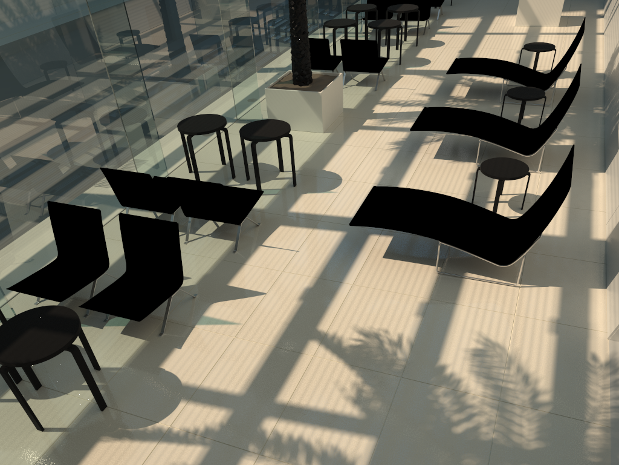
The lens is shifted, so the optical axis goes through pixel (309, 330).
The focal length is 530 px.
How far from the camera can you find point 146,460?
4098 millimetres

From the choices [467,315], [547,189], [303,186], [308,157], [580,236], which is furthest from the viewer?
[308,157]

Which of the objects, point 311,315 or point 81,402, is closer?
point 81,402

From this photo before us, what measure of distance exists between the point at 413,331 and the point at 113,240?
13.0ft

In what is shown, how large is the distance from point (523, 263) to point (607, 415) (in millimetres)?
1706

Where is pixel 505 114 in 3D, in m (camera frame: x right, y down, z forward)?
(3.27, -3.60, 8.81)

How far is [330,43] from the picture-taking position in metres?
12.6

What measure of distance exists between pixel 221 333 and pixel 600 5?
1496cm

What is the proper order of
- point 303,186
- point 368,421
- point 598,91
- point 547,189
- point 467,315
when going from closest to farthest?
point 368,421, point 467,315, point 547,189, point 303,186, point 598,91

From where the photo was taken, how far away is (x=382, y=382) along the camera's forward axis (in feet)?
14.9

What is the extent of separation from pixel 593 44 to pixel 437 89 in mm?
4372

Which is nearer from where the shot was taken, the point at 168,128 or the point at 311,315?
the point at 311,315

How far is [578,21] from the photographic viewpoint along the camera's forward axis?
1290cm

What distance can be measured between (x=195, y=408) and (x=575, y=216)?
499 centimetres

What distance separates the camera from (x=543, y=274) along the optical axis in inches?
217

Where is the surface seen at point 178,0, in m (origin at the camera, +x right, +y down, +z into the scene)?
(-1.82, -4.58, 7.31)

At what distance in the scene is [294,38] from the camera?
8.27 meters

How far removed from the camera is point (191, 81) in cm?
796

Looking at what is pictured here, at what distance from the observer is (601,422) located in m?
4.09

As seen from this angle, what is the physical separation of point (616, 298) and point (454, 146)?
4.03 m

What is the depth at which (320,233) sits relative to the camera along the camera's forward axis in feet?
21.0

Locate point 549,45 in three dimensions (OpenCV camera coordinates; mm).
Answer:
(4487, -5325, 9841)

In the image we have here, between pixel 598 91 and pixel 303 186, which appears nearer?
pixel 303 186
